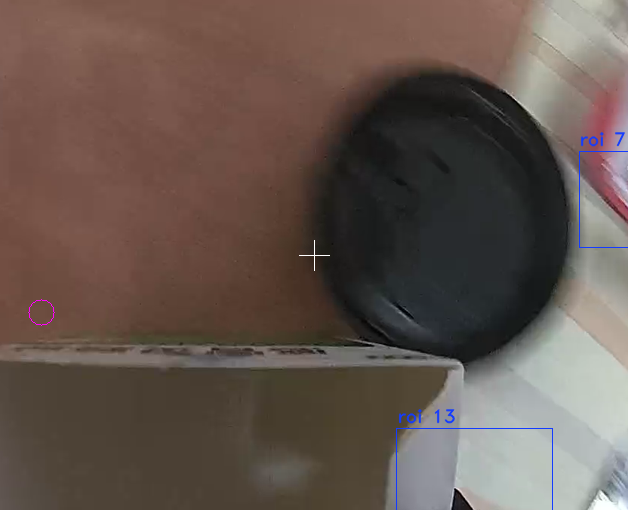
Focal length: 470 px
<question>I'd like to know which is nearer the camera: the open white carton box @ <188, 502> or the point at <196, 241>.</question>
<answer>open white carton box @ <188, 502></answer>
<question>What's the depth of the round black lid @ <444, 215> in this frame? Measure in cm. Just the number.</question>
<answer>13.4</answer>
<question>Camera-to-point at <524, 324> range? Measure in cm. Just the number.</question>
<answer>13.2</answer>
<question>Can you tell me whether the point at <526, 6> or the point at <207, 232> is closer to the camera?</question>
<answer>point at <207, 232></answer>
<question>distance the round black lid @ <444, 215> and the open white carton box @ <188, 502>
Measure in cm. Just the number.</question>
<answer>10.6</answer>
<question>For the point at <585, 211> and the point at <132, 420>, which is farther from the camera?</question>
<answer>point at <585, 211></answer>
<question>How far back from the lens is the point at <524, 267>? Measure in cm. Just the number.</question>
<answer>13.4</answer>
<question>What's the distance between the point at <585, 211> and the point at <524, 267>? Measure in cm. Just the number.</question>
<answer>3.5</answer>
